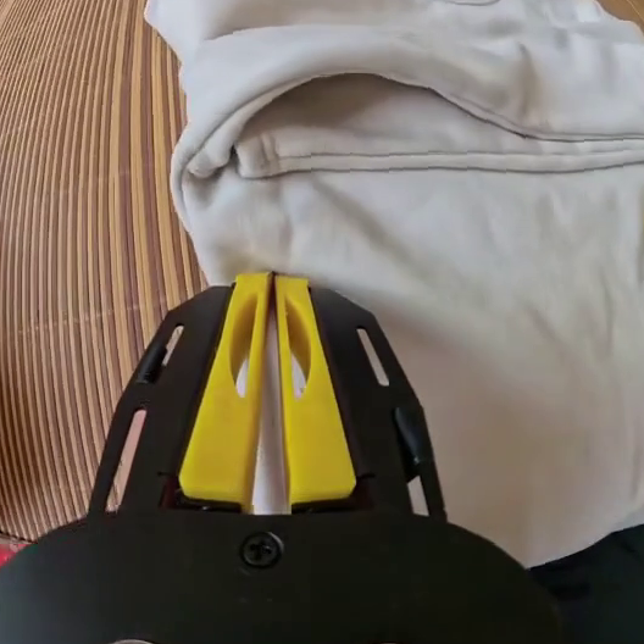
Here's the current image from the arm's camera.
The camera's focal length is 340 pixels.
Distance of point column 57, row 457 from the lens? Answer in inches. 7.3 inches.
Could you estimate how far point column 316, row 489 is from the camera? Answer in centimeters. 6.6 centimeters.
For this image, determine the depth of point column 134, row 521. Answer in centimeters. 4.9 centimeters.
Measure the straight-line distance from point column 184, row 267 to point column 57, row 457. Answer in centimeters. 16.4 centimeters.
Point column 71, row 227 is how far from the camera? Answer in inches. 8.1 inches.
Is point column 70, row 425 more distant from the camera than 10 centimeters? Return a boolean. True
